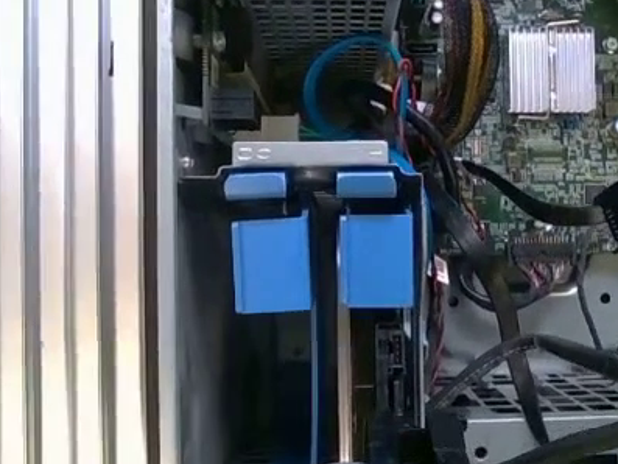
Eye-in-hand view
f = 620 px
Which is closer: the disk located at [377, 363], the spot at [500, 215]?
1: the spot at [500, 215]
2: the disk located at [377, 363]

2

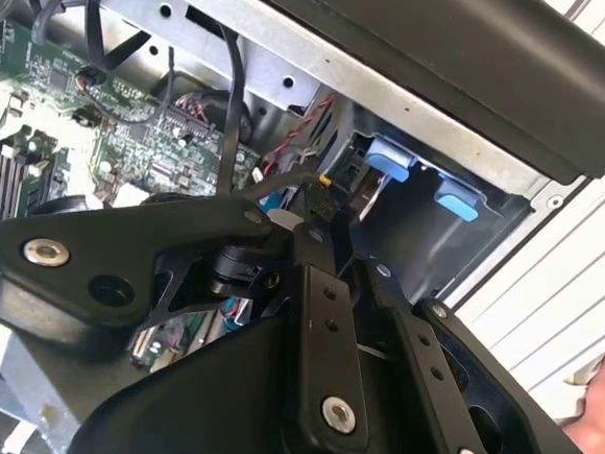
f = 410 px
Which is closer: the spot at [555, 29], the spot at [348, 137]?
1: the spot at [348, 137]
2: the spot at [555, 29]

2

